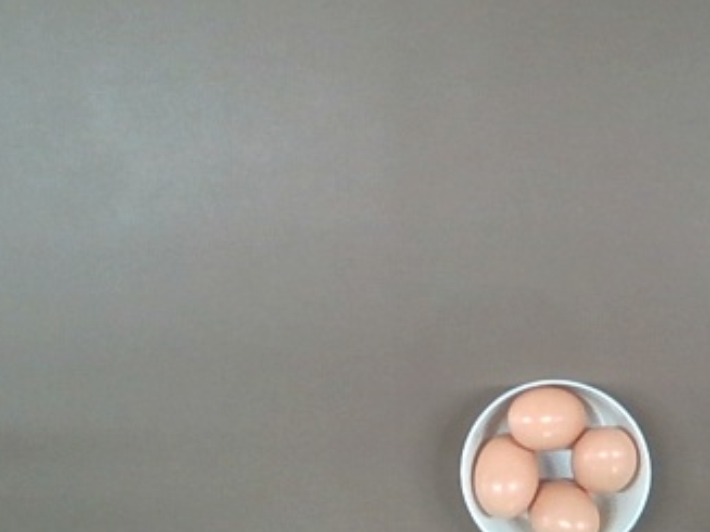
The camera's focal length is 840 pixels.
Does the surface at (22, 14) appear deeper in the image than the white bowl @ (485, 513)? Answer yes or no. Yes.
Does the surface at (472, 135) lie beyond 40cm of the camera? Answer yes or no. Yes.
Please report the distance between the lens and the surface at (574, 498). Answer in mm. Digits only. 508
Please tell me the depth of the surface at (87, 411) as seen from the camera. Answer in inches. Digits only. 24.4
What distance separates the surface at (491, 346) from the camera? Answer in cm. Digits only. 56.0
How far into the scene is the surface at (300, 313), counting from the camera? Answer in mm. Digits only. 587
